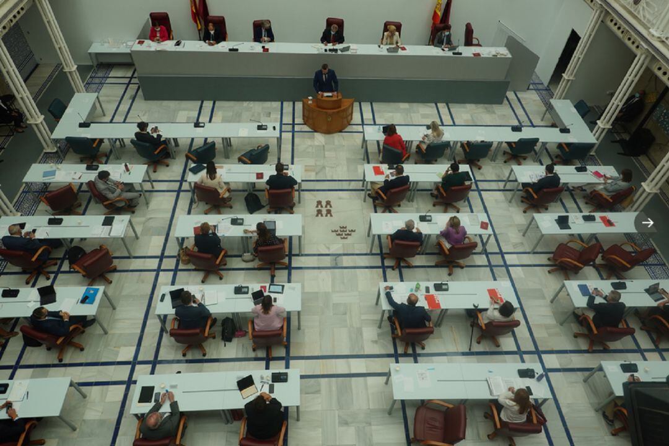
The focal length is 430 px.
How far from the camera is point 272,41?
42.0 feet

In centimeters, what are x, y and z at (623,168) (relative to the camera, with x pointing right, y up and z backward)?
(751, 142, -1123)

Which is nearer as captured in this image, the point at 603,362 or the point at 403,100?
the point at 603,362

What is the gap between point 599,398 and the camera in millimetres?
7090

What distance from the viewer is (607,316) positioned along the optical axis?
717 cm

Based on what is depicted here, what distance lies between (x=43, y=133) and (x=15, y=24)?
4.90 meters

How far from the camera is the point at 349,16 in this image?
13.4 metres

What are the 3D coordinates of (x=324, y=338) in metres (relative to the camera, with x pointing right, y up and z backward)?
(-0.17, -2.03, -7.59)

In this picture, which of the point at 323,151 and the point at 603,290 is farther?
the point at 323,151

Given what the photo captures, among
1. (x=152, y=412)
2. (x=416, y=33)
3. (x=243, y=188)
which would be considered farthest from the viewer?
(x=416, y=33)

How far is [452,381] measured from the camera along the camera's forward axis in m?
6.34

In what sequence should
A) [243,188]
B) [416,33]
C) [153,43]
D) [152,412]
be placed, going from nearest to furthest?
[152,412] → [243,188] → [153,43] → [416,33]

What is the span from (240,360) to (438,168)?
5.87 meters

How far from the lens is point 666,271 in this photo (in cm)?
895

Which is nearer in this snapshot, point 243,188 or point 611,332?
point 611,332

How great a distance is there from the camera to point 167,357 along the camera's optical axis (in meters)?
7.23

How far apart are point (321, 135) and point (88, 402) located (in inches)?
312

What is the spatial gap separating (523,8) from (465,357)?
11.4 metres

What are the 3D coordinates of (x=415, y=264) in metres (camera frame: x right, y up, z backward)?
(1.66, -0.85, -8.80)

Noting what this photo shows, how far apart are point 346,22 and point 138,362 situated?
11270mm

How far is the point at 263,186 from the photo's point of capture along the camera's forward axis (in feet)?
33.2

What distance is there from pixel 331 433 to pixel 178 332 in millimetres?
2782

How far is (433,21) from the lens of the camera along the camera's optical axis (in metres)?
13.4
